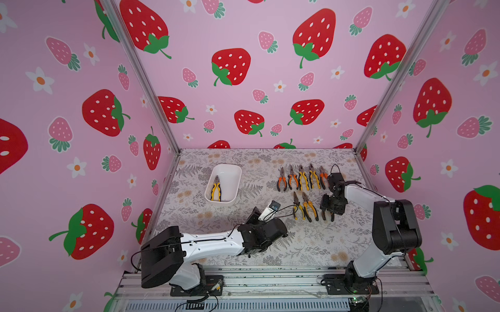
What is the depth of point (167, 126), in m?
1.102
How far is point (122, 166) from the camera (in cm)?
77.2
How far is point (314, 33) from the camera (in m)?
0.781
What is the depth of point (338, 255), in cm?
82.9
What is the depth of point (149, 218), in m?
0.969
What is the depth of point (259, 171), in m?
1.130
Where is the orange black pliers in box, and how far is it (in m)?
(289, 177), 1.088 m
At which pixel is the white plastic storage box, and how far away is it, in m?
(229, 175), 1.091 m
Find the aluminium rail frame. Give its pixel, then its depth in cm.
(265, 290), 74.6 cm
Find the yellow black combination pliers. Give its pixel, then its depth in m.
(217, 184), 1.048 m
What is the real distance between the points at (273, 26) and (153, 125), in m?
0.742
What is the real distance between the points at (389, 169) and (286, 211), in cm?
57.0
